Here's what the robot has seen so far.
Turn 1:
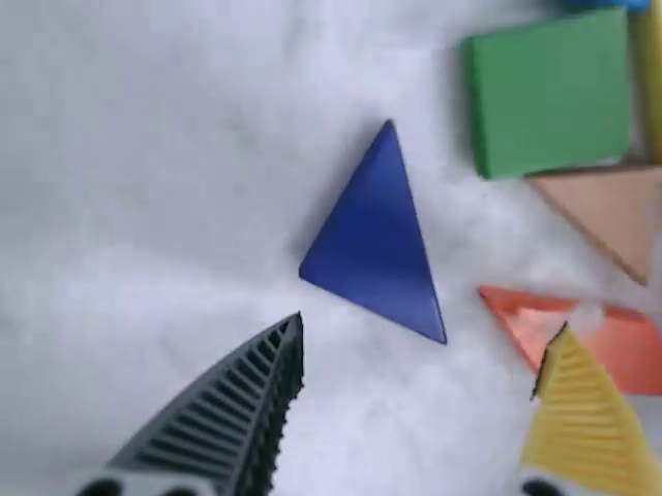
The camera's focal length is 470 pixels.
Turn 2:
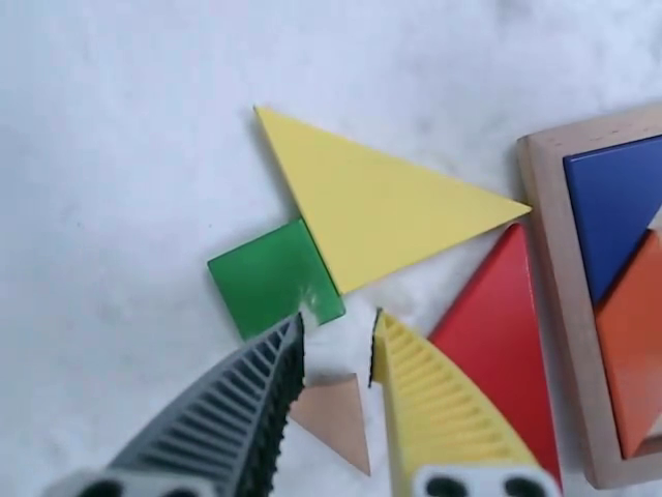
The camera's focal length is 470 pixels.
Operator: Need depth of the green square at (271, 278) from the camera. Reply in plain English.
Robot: It's 15.8cm away.
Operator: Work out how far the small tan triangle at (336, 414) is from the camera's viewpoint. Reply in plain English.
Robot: The depth is 16.5cm.
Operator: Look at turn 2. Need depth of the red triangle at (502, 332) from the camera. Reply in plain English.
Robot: It's 15.5cm away.
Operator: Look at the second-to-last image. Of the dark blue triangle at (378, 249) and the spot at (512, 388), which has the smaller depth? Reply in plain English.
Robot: That would be the dark blue triangle at (378, 249).
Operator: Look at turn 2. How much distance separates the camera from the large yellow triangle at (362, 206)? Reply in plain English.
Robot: The camera is 15.6cm from the large yellow triangle at (362, 206).
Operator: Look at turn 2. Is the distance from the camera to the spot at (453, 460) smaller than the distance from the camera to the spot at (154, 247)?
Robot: yes
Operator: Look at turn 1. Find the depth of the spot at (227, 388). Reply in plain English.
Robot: I'd estimate 9.5cm.
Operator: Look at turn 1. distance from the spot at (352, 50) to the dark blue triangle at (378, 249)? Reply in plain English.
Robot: Around 5.1cm, point to point.
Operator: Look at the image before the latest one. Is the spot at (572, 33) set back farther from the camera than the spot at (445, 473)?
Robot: no
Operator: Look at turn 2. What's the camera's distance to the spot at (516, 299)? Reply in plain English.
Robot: I'd estimate 15.4cm.
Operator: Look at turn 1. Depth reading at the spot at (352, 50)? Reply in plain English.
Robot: Looks like 11.5cm.
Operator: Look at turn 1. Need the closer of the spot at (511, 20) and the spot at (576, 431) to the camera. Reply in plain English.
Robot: The spot at (576, 431), I think.
